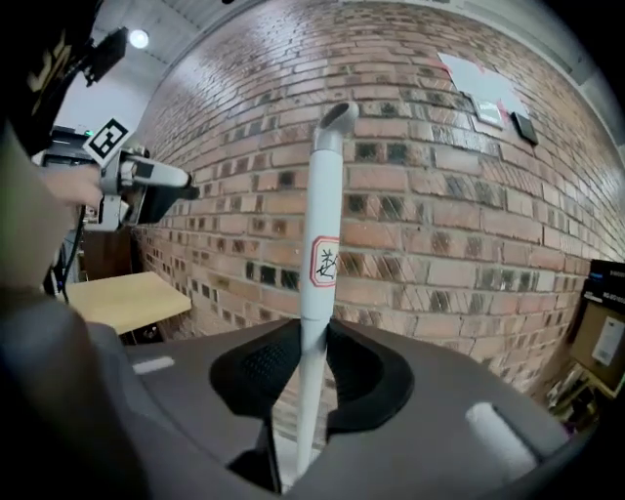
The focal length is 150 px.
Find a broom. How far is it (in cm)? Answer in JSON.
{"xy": [322, 211], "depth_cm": 9.0}
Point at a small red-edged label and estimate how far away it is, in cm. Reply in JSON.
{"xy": [324, 262], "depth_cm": 9.3}
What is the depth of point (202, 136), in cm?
43.7
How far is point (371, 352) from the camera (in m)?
0.06
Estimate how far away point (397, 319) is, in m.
0.27
